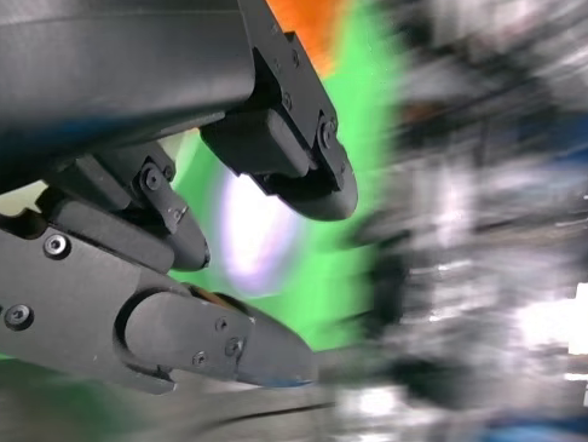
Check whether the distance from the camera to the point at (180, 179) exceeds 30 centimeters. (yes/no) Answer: Yes
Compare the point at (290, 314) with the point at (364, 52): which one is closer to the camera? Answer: The point at (290, 314)
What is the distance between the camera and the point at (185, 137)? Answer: About 46.2 centimeters
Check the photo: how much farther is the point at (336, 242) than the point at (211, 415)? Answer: About 35.8 centimeters
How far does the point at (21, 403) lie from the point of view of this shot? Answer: About 33.7 centimeters
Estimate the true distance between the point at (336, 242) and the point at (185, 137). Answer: About 53.1 centimeters
